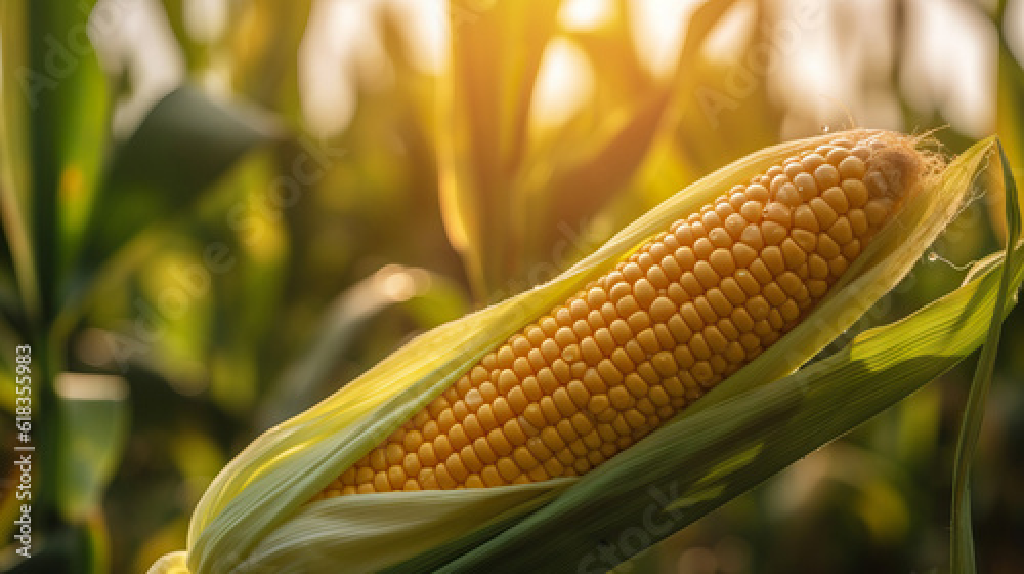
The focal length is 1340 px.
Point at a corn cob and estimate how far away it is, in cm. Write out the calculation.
Position in the image: (652, 329)
Opposite edges: (316, 497), (918, 156)
Span in pixels = sqrt((918 - 316)**2 + (497 - 156)**2) = 692 px
Physical span ~ 17.0 cm
Depth = focal length * physical span / span in pixels = 1340 * 17.0 / 692 = 32.9 cm
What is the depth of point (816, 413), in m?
0.34
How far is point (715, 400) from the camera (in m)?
0.34
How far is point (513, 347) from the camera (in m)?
0.34
